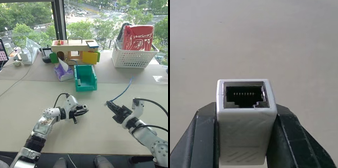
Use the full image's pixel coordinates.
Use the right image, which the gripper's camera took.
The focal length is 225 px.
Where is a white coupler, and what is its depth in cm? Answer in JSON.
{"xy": [245, 109], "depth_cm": 7.6}
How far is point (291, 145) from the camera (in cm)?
6.6
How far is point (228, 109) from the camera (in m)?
0.076
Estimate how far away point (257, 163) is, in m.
0.091
